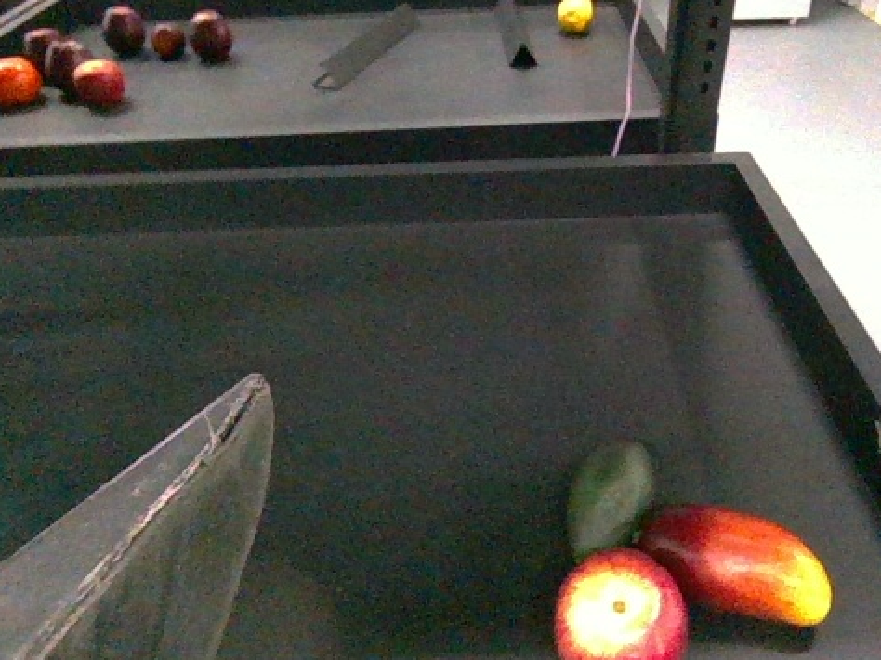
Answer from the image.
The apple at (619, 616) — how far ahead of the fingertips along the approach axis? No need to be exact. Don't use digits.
Seven inches.

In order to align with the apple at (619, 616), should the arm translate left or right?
Right.

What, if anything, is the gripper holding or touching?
The gripper isn't visibly holding or touching anything.

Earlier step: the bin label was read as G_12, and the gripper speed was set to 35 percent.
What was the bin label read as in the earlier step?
The bin label was read as G_12.

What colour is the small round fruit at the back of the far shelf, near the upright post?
Yellow

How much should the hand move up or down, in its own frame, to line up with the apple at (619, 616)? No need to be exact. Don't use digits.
Down by thirteen inches.

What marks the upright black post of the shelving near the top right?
A column of holes

